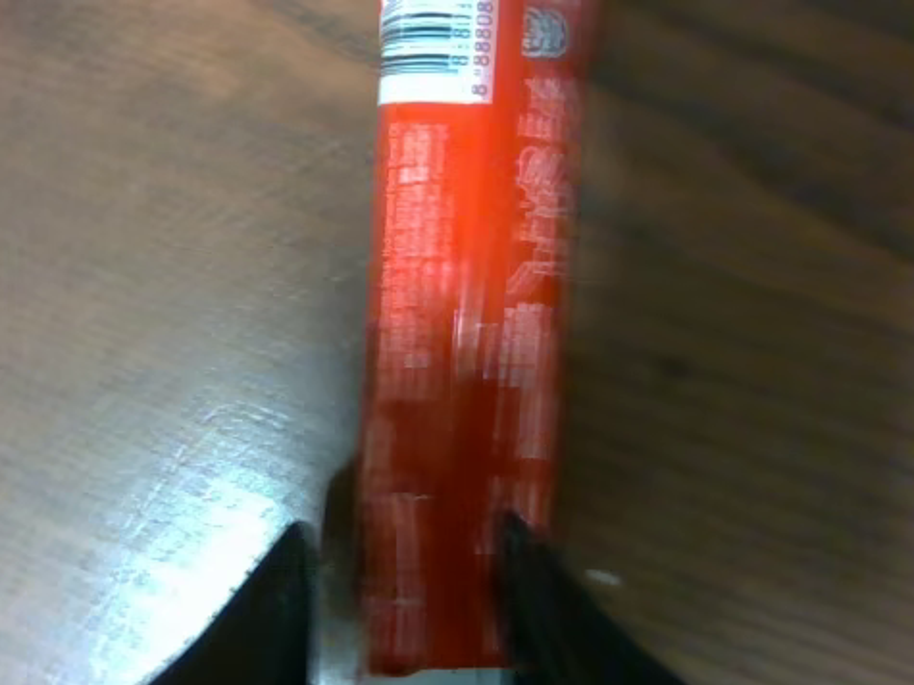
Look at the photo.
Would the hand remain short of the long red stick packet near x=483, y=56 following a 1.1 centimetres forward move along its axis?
yes
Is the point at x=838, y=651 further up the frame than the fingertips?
no
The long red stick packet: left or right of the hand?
right
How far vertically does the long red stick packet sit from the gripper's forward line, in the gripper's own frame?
7 centimetres up
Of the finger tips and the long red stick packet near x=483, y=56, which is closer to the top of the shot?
the long red stick packet near x=483, y=56
